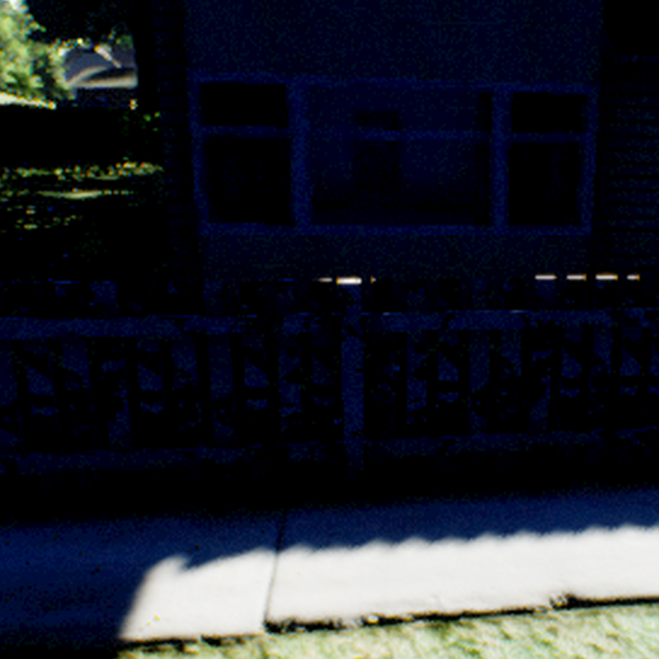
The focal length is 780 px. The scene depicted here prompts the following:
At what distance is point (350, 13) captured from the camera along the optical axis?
766cm

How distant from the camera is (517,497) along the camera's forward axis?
14.4 ft

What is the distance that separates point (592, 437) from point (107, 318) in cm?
296

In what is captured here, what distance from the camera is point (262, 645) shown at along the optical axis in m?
3.37

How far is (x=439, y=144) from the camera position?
18729mm

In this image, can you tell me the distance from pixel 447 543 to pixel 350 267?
470cm

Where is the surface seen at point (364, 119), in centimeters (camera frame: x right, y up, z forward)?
(123, 631, 2354)

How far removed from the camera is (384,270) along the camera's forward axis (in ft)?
27.4

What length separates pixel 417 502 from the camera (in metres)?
4.44

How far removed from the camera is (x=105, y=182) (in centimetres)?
2341

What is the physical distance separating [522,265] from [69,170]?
2192cm

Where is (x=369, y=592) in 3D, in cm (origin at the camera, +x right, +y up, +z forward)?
(22, -122, 366)

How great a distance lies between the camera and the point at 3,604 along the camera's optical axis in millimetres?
3854

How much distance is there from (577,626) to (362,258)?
5504 mm

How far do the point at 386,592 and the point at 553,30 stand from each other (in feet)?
20.2

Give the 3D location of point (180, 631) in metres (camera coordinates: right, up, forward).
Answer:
(-0.59, -1.28, 3.53)

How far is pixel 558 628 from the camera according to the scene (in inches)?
128
